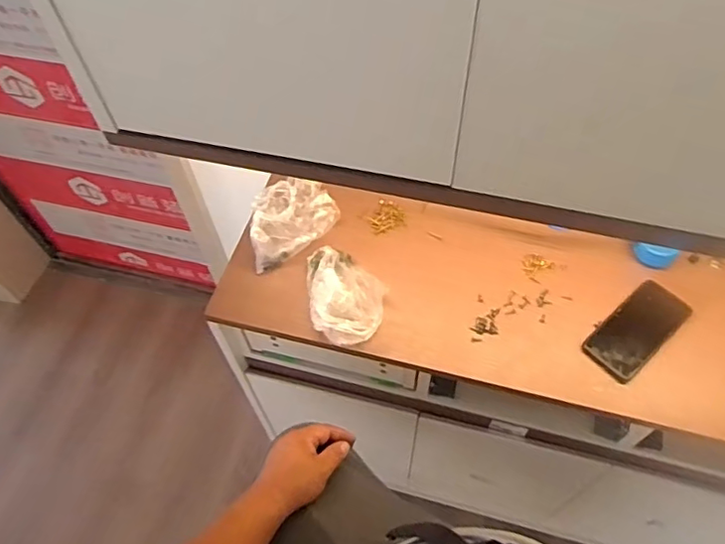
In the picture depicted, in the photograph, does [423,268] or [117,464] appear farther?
[117,464]

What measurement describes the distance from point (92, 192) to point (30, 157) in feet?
1.170

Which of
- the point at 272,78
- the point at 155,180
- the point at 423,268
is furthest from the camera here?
the point at 155,180

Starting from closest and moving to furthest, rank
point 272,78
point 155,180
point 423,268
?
1. point 272,78
2. point 423,268
3. point 155,180

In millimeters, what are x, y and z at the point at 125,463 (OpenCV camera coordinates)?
(-894, 722, 2163)

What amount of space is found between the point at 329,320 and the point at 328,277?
79mm

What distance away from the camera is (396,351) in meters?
0.869

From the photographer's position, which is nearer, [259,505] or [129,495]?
[259,505]

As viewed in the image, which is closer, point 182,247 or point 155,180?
point 155,180

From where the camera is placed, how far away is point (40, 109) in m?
1.680

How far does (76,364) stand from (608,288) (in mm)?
2107

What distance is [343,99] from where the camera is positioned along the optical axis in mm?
579

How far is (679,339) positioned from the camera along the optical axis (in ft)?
2.681

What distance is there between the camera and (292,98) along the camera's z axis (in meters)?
0.594

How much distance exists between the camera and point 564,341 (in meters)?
0.837

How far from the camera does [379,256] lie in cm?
94.0

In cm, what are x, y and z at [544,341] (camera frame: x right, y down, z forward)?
(26.7, 10.3, 84.0)

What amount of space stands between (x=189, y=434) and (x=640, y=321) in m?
1.748

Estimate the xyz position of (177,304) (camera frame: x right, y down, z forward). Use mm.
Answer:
(-736, 128, 2277)

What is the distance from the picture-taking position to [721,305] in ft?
2.750

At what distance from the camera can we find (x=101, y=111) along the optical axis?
55.2 centimetres

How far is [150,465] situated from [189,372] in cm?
36.0

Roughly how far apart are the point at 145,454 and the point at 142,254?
769 mm
